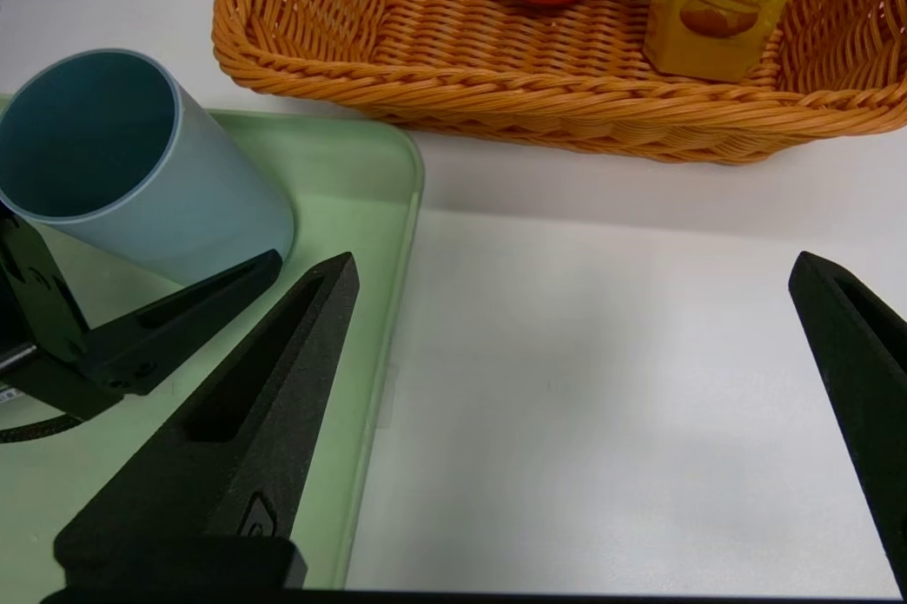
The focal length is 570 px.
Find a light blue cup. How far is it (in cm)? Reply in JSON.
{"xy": [119, 167], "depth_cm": 24.6}
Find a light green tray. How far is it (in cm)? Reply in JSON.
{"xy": [342, 162], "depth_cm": 31.3}
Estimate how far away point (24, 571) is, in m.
0.26
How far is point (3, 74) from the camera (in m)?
0.35
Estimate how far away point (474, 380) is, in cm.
27.2
